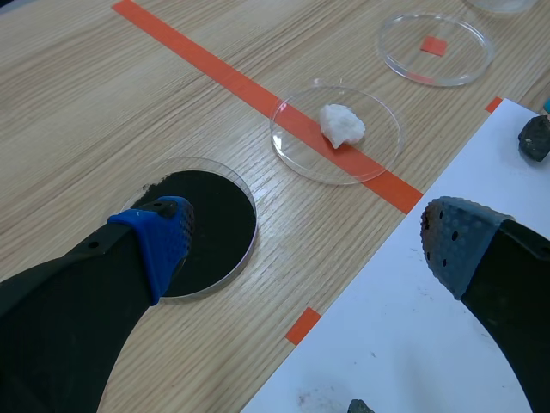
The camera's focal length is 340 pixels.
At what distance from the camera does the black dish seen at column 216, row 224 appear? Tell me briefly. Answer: About 194 mm.
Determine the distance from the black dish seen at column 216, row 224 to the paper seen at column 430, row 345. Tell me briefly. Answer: Best guess: 128 mm.
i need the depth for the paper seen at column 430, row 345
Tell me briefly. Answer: 166 mm, roughly.
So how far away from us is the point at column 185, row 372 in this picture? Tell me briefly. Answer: 160 mm.
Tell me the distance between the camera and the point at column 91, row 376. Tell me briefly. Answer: It's roughly 76 mm from the lens.
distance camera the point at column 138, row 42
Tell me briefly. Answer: Depth: 283 mm.
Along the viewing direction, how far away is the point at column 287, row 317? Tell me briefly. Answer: About 173 mm.
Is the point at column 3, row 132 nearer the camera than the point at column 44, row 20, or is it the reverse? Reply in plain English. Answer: The point at column 3, row 132, by the look of it.
